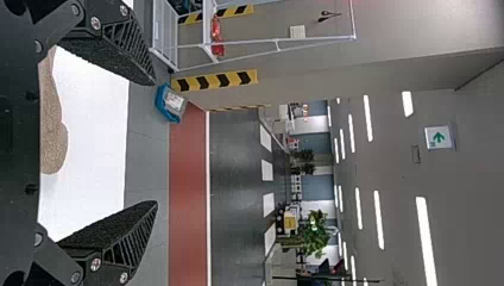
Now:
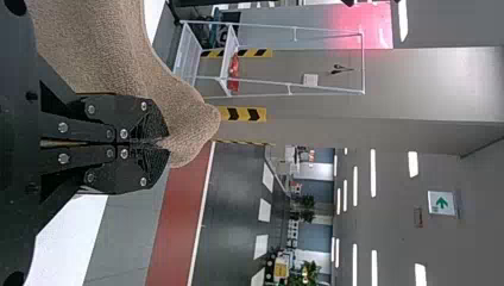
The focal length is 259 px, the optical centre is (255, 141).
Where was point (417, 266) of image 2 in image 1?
[418, 199]
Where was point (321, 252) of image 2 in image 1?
[325, 200]
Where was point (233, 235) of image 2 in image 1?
[241, 198]
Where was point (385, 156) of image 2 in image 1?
[379, 100]
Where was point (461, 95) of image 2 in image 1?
[455, 25]
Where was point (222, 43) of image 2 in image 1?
[199, 5]
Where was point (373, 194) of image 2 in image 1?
[370, 139]
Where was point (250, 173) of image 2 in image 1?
[247, 137]
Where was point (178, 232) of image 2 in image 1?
[190, 205]
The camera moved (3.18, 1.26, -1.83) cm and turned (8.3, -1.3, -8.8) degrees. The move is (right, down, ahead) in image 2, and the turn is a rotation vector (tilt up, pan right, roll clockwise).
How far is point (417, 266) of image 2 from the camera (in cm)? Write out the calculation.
Match in image 1: (418, 199)
Lens distortion: small
With the camera's turn undone = (418, 199) rotated by (-8.3, 1.3, 8.8) degrees = (421, 268)
Disparity in x = 421 - 417 = 4 px, too small to triangulate
Depth ≈ 335.3 cm
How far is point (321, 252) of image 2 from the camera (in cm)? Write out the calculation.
Match in image 1: (325, 200)
Lens distortion: small
With the camera's turn undone = (325, 200) rotated by (-8.3, 1.3, 8.8) degrees = (321, 253)
Disparity in y = 253 - 252 = 1 px, too small to triangulate
Depth ≈ 1411.2 cm
